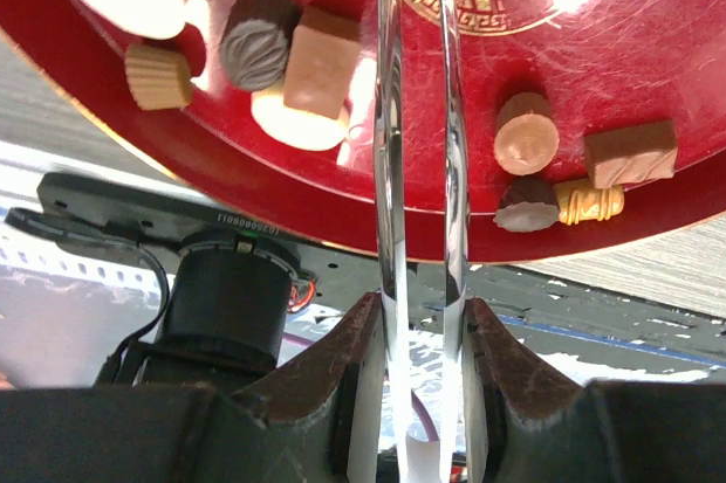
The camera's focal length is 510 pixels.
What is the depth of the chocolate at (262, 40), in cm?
16.2
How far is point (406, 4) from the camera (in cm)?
16.6
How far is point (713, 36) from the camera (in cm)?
17.4
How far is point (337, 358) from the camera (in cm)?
9.4
